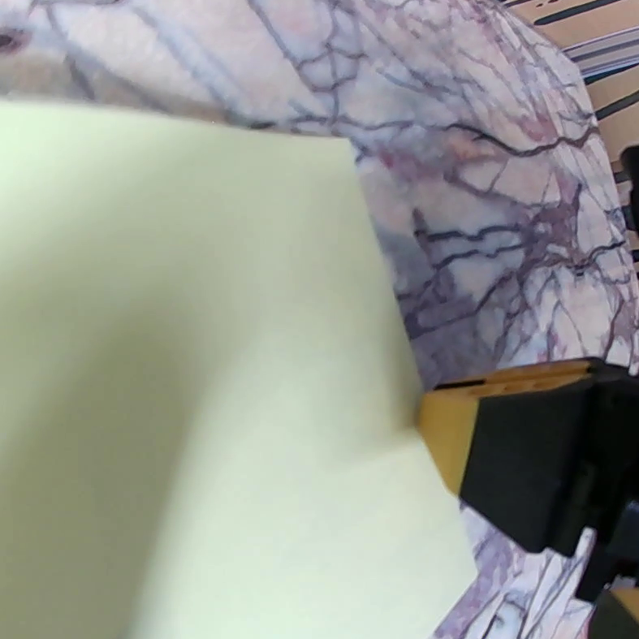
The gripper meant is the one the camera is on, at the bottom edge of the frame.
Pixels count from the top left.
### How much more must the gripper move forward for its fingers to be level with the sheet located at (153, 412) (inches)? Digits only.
1.9

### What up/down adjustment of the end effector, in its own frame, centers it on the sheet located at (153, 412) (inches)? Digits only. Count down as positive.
-0.5

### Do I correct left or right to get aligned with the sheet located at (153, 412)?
left

